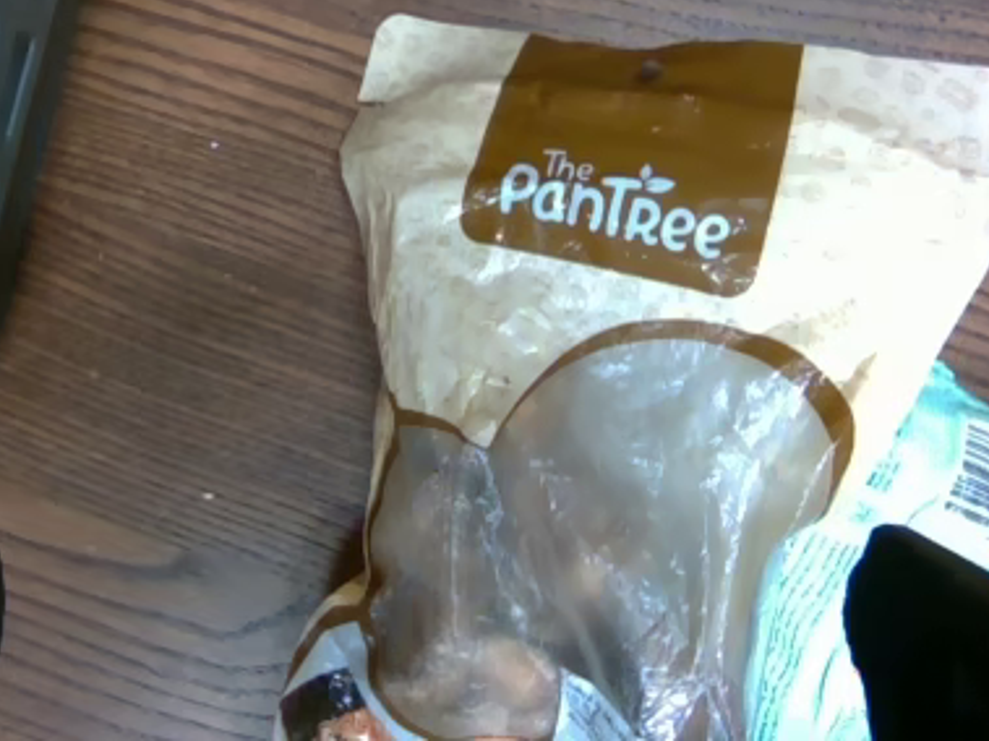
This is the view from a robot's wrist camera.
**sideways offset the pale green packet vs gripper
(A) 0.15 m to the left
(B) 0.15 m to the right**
B

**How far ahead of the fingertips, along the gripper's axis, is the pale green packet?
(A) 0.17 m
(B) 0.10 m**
B

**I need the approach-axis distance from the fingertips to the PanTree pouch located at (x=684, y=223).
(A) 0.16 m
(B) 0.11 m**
B

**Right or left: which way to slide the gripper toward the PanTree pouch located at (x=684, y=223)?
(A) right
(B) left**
A

